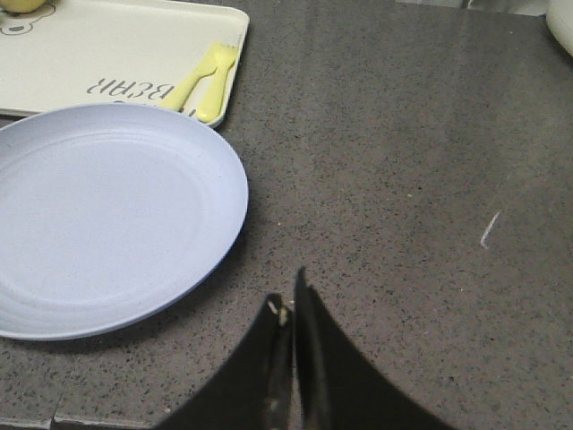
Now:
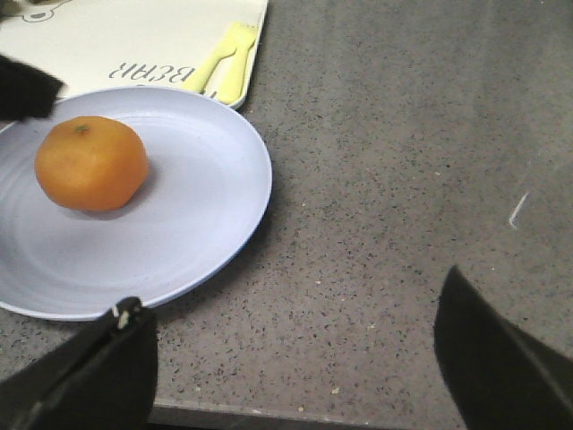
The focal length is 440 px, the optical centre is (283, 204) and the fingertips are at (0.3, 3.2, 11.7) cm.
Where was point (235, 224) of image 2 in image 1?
[210, 244]
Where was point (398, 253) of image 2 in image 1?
[371, 273]
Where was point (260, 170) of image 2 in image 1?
[237, 190]
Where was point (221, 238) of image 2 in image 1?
[195, 258]
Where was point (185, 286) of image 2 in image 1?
[158, 305]
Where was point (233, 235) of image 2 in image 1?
[207, 254]
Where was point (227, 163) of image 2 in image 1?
[205, 181]
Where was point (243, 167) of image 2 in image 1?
[220, 186]
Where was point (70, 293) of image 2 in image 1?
[39, 312]
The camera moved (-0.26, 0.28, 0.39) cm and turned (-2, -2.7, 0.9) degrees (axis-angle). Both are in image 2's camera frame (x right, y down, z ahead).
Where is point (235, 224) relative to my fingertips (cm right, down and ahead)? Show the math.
Match in image 1: (210, 244)
Lens distortion: small
Without the rotation = (210, 244) rotated by (2, 2.7, -0.9) degrees = (232, 229)
Disparity in y = 229 - 224 = 5 px, too small to triangulate
Depth by eye: about 32.4 cm
Right of the camera = (x - centre x) * depth / focal length = (235 - 283) * 32.4 / 440 = -3.5 cm
Down from the camera = (y - centre y) * depth / focal length = (224 - 204) * 32.4 / 440 = 1.5 cm
From the fingertips = (right, down, depth) - fingertips = (-3.5, 1.5, 32.4) - (0.3, 3.2, 11.7) = (-3.8, -1.7, 20.7) cm
Between the fingers? no
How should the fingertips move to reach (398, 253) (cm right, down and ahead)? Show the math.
Match in image 1: (371, 273)
Lens distortion: small
Without the rotation = (371, 273) rotated by (2, 2.7, -0.9) degrees = (393, 256)
Disparity in x = 393 - 398 = -5 px, too small to triangulate
Depth by eye: about 32.5 cm
Right of the camera = (x - centre x) * depth / focal length = (398 - 283) * 32.5 / 440 = 8.5 cm
Down from the camera = (y - centre y) * depth / focal length = (253 - 204) * 32.5 / 440 = 3.6 cm
From the fingertips = (right, down, depth) - fingertips = (8.5, 3.6, 32.5) - (0.3, 3.2, 11.7) = (8.2, 0.4, 20.8) cm
Between the fingers? no
